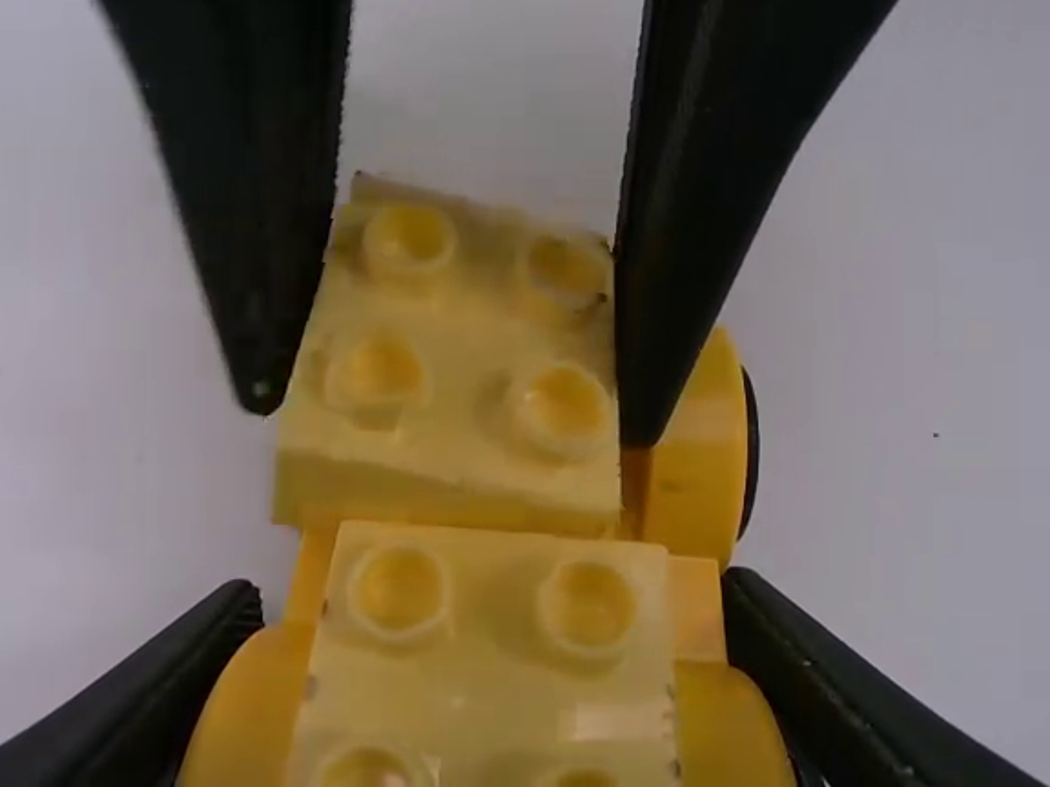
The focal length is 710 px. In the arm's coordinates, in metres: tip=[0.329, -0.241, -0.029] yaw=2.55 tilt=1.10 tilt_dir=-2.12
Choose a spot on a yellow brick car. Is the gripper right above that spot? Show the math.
Yellow brick car: at (494, 633)
Going straight down, the gripper lands at: (486, 614)
Error right in the image ≈ 0.004 m
Error up in the image ≈ -0.012 m
Image right, in the arm's axes = (cos(yaw), sin(yaw)) = (cos(2.55), sin(2.55)) = (-0.830, 0.558)
Image up, in the arm's axes = (-sin(yaw), cos(yaw)) = (-0.558, -0.830)
Move = error right * image right + error up * image up = 0.004 * (-0.830, 0.558) + (-0.012) * (-0.558, -0.830) = (0.003, 0.012) m
Goal = tip + move = (0.329, -0.241) + (0.003, 0.012) = (0.332, -0.229) m
Length of the move = sqrt(0.003^2 + 0.012^2) = 0.012 m
Lined up (within 0.02 m)? 0.012 < 0.02, so yes
